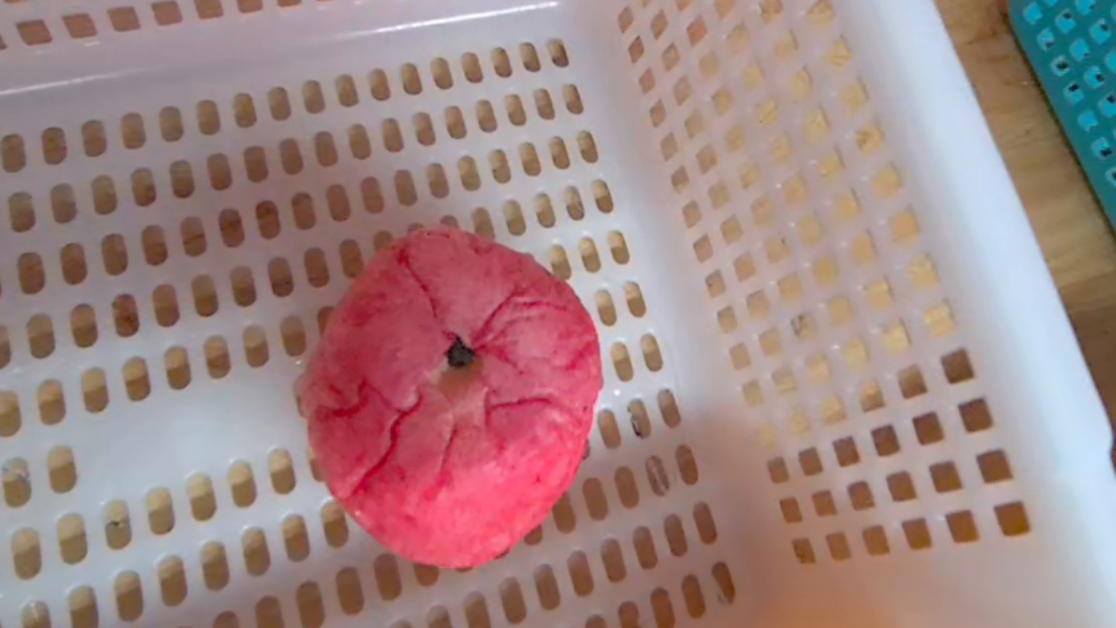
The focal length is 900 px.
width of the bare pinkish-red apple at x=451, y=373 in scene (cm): 6.1
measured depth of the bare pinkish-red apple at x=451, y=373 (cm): 18.4
